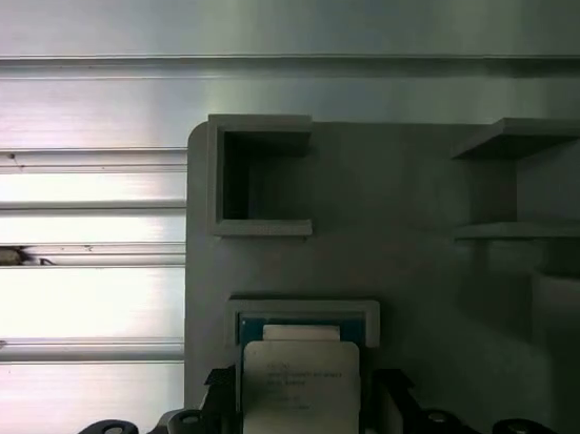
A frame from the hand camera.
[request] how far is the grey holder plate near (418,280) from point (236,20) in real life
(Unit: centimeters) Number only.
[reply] 13.3
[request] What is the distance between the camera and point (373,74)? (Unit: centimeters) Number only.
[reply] 18.0
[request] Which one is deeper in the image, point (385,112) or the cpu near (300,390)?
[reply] point (385,112)
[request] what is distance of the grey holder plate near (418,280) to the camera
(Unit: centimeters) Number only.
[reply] 16.9
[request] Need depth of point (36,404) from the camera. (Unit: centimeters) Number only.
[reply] 16.8
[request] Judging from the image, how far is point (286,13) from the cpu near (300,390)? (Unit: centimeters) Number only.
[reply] 15.4
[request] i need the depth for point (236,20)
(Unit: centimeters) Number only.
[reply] 17.8
